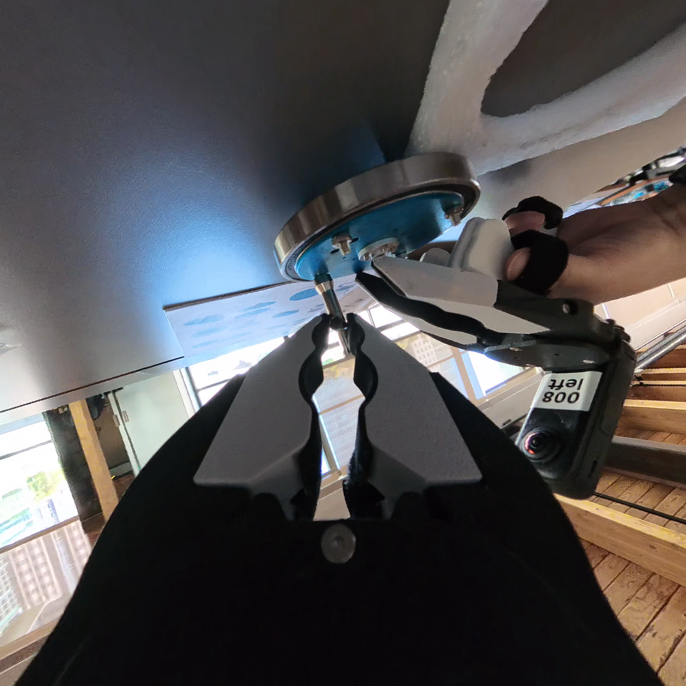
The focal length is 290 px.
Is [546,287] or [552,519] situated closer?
[552,519]

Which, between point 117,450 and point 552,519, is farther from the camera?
point 117,450

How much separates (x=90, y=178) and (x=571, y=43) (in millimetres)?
142

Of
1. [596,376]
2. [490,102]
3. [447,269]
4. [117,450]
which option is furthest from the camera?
[117,450]

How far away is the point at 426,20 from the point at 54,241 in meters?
0.12

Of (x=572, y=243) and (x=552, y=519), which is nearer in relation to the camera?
(x=552, y=519)

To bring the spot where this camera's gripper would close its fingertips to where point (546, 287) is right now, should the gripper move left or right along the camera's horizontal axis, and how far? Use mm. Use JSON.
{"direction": "right", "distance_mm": 115}

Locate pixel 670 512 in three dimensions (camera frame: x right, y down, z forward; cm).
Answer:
(272.8, 141.7, 240.0)

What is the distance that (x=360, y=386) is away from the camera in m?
0.11

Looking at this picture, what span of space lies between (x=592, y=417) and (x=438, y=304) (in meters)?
0.12

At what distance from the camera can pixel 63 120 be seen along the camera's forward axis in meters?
0.06

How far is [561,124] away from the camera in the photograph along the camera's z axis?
11.4 centimetres

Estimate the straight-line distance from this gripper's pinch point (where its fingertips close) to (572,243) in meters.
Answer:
0.17

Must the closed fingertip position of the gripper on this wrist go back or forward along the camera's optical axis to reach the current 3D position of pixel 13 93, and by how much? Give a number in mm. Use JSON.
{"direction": "back", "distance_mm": 102}

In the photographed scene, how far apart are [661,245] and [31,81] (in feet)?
0.85

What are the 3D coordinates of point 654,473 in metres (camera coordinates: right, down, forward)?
(2.860, 1.196, 2.643)

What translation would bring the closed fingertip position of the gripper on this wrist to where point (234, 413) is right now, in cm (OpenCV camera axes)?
(-2.9, 3.3, -7.2)

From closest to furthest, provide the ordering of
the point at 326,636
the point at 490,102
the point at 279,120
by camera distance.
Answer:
1. the point at 326,636
2. the point at 279,120
3. the point at 490,102

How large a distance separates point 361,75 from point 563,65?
0.244ft

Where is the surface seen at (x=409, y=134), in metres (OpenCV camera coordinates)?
(0.024, -0.074, 0.102)

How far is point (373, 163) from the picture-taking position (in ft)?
0.37

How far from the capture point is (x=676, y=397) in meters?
3.42

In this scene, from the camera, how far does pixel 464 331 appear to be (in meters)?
0.19

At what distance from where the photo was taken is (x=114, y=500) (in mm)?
2739

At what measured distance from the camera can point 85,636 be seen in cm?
4.3

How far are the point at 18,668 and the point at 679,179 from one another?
447.4 cm

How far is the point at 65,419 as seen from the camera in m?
2.67
